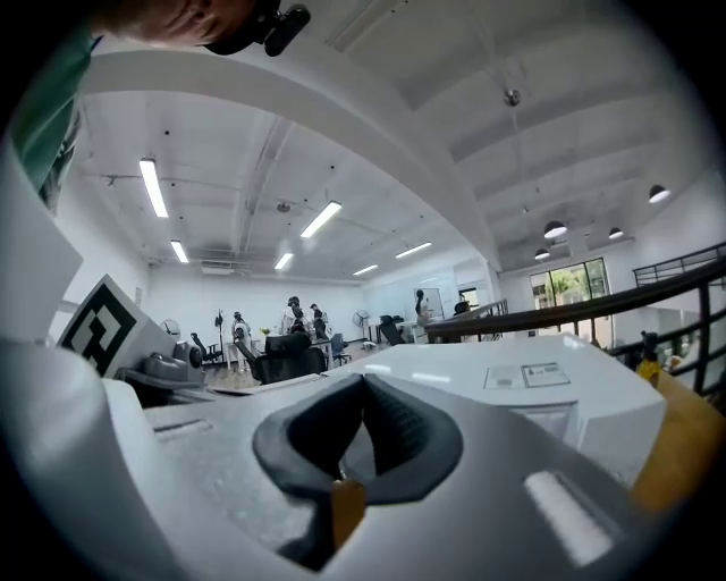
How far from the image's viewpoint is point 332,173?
2.47 meters

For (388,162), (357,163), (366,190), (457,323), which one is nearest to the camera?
(457,323)

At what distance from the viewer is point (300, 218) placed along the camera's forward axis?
334.4 cm

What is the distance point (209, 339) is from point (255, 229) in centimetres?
334.6

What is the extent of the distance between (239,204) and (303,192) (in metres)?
1.24

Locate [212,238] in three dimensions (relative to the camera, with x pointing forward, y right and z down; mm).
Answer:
(3269, -3670, -1209)

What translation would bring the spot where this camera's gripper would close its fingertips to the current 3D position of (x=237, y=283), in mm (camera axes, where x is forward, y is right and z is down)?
(4538, -3938, -223)

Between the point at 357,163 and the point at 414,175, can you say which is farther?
the point at 357,163

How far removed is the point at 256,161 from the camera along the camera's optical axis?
188.7 cm

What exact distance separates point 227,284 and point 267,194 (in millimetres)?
3468

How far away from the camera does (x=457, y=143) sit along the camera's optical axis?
5.992 ft

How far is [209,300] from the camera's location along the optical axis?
401.5cm

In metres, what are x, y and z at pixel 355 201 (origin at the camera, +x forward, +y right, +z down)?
(3.125, -0.159, -1.705)

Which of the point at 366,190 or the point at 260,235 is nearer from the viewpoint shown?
the point at 366,190

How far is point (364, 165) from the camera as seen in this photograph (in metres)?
2.39

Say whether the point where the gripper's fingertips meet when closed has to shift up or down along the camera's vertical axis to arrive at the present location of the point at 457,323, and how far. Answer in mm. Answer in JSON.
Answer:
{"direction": "down", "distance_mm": 141}

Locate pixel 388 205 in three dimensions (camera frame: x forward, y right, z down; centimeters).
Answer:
(332.2, 51.3, -171.4)

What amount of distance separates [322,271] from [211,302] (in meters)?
3.59

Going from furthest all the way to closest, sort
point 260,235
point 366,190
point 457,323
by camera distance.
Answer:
point 260,235, point 366,190, point 457,323

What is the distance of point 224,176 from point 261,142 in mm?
883

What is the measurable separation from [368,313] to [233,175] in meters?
4.77

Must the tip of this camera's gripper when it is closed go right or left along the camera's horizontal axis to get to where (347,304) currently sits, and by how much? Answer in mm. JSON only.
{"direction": "left", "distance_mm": 513}

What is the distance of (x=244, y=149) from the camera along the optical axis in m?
1.64

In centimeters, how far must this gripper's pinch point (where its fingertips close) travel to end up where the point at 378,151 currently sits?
131.3

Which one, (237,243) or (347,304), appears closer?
(237,243)

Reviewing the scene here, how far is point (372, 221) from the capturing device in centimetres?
379.1

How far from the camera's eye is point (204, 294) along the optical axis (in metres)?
3.96
